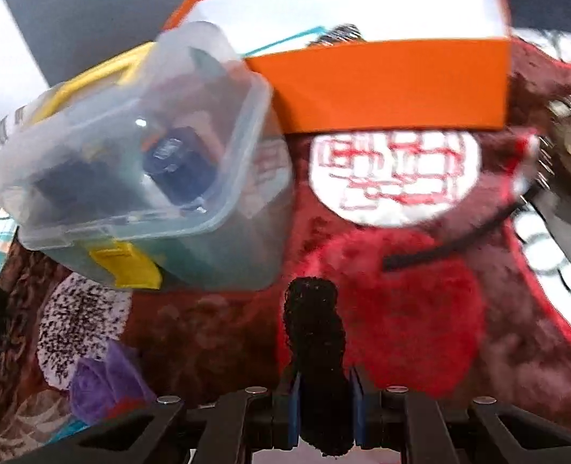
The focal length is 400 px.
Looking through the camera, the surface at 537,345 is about 0.221 m away.
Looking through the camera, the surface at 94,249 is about 0.284 m away.
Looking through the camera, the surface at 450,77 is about 0.266 m away.
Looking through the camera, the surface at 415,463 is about 0.058 m away.
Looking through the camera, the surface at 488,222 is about 0.260 m away.
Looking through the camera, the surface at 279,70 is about 0.301 m away.
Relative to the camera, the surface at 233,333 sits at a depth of 0.312 m.
